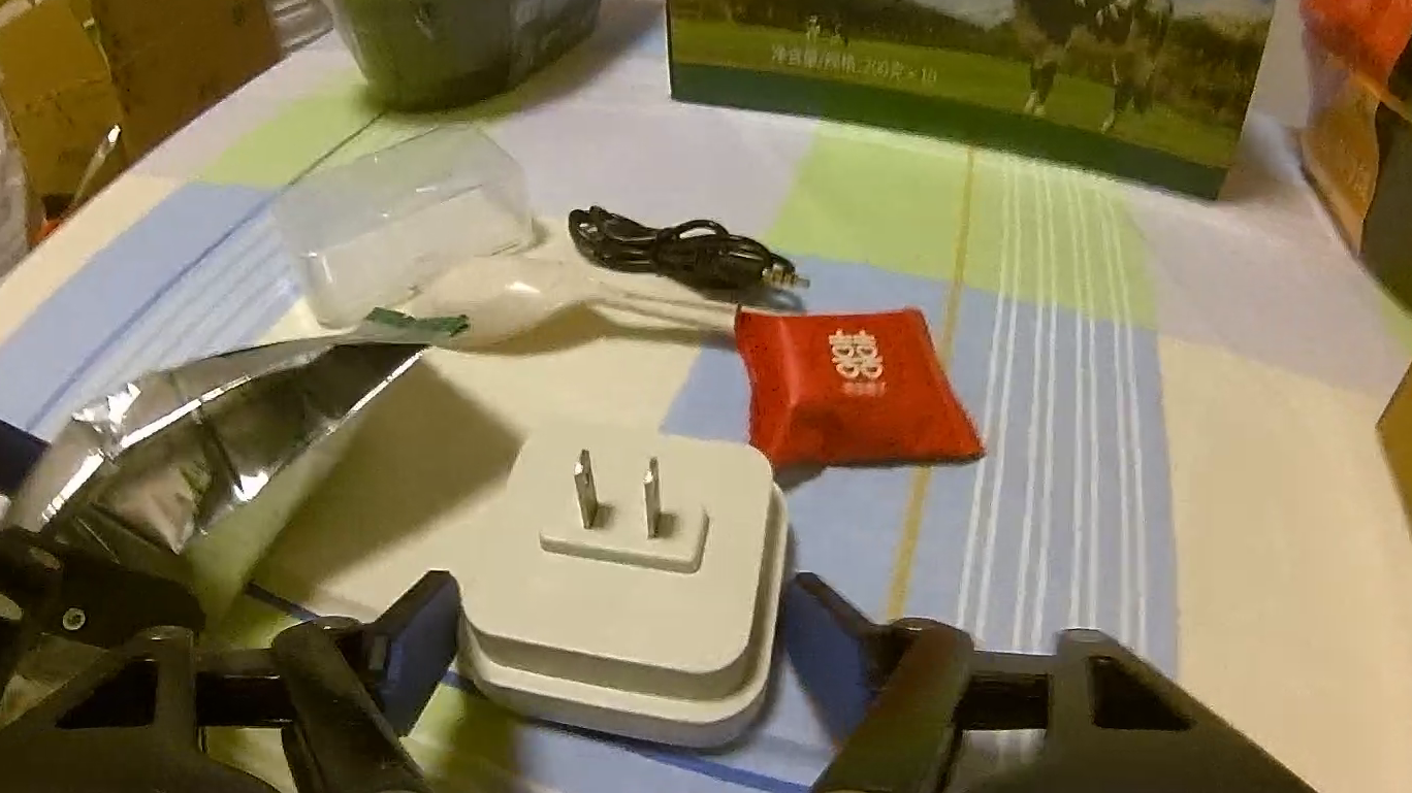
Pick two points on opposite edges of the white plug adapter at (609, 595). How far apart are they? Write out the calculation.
Physical size ≈ 6.3 cm
Edges: (589, 728), (635, 428)
Size in the image = √((635 − 589)² + (728 − 428)²) = 304 px
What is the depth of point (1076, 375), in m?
0.210
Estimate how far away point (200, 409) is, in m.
0.142
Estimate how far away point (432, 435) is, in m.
0.213
